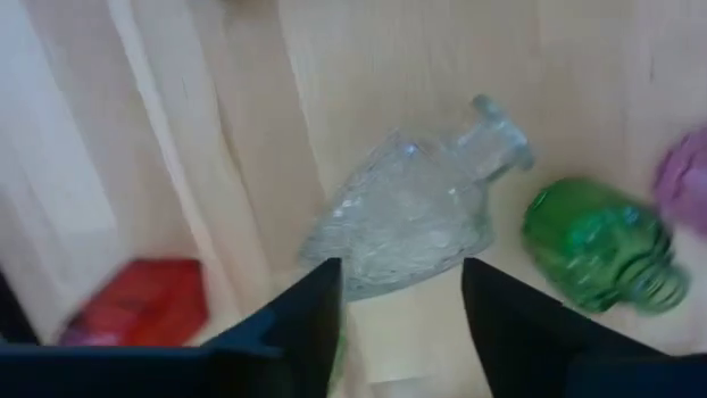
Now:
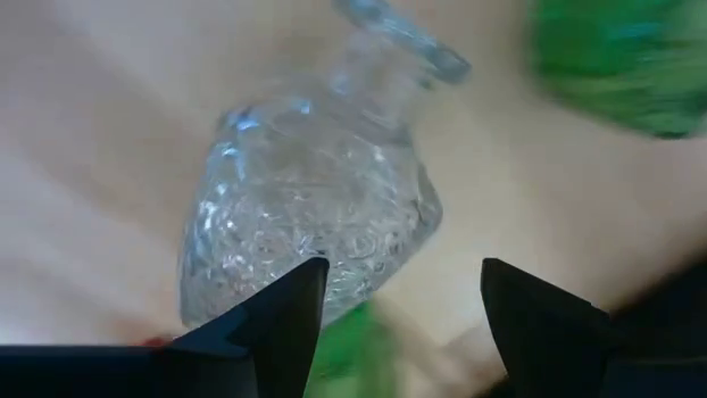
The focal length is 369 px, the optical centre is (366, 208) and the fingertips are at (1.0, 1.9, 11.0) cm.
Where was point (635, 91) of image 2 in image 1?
[571, 272]
